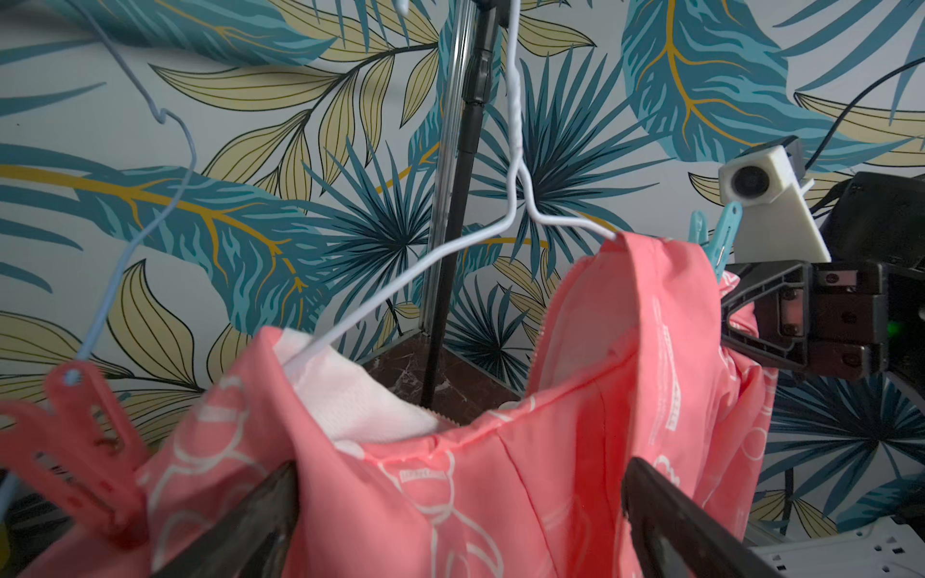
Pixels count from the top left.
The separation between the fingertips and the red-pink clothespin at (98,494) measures 0.11 m.
